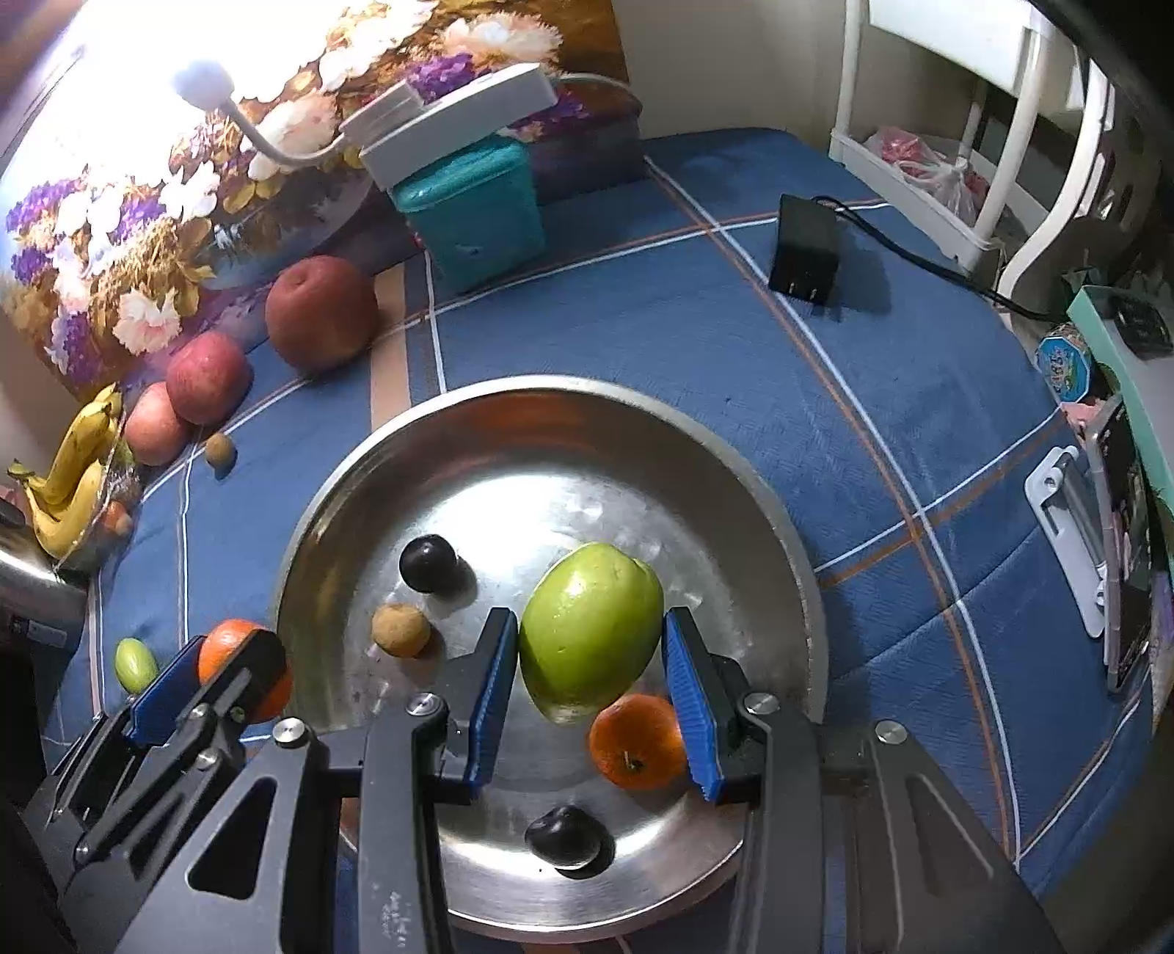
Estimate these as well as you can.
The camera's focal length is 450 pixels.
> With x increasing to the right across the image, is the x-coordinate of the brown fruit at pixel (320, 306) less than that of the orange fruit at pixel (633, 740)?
Yes.
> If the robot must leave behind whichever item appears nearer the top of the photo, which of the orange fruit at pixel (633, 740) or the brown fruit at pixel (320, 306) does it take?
The orange fruit.
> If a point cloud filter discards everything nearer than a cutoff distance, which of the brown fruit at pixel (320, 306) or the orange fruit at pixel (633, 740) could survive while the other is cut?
The brown fruit.
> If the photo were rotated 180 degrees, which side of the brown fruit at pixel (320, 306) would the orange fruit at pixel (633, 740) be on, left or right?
Left.
